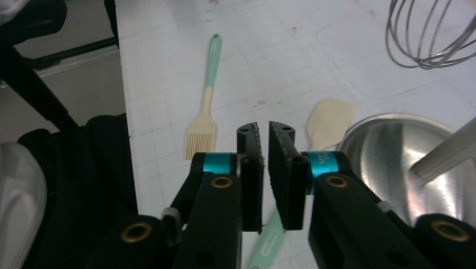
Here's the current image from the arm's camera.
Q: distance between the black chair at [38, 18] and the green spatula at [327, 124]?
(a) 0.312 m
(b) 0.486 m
(b) 0.486 m
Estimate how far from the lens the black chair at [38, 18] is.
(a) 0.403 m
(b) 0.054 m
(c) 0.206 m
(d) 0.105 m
(a) 0.403 m
